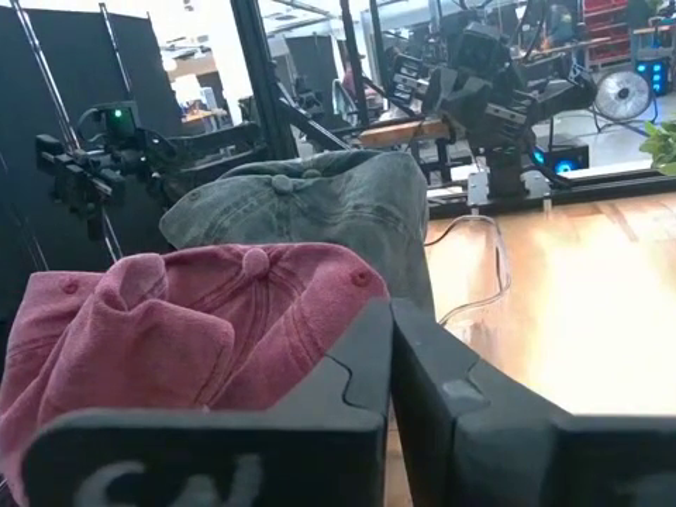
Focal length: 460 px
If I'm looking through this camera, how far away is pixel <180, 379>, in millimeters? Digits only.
168

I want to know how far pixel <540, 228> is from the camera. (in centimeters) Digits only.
60.5

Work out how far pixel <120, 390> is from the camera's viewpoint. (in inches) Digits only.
6.5

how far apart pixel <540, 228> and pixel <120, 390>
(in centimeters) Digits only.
56.8

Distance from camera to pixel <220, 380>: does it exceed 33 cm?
No.

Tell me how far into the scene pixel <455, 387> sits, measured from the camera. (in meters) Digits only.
0.065

